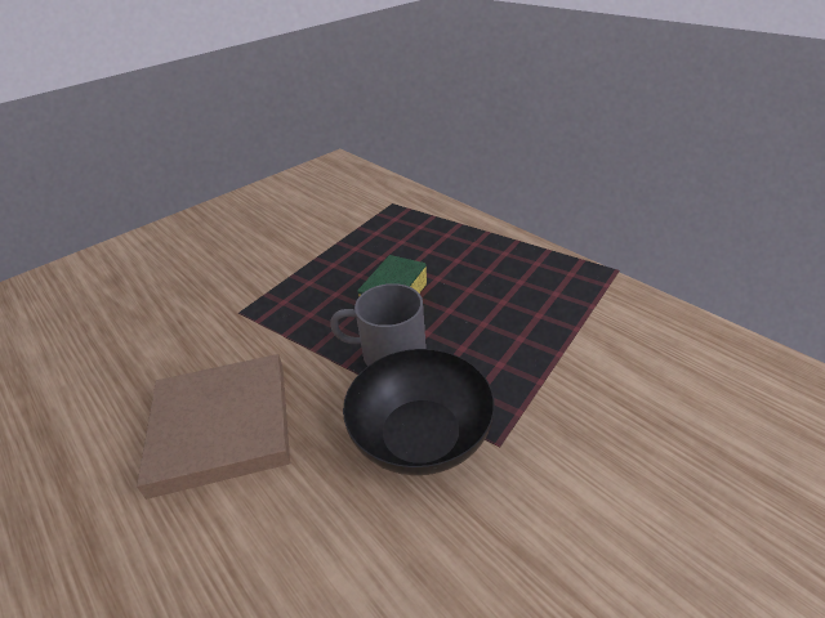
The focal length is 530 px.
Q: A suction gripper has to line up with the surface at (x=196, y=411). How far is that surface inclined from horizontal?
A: 0°.
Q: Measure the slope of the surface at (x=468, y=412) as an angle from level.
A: 37°.
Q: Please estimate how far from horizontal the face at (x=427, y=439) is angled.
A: 0°.
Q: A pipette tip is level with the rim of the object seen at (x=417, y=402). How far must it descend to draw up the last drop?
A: 4.9 centimetres.
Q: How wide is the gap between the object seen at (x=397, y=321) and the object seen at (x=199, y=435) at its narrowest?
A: 7.4 centimetres.
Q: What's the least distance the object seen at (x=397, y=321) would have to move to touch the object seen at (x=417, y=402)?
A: 1.2 centimetres.
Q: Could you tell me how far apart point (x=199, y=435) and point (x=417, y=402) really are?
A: 24.5 centimetres.
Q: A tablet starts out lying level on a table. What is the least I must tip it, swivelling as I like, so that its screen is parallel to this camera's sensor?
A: 50°.
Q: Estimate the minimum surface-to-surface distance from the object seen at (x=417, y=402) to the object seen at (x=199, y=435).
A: 7.0 centimetres.
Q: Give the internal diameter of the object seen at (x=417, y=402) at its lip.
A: 15.8 centimetres.
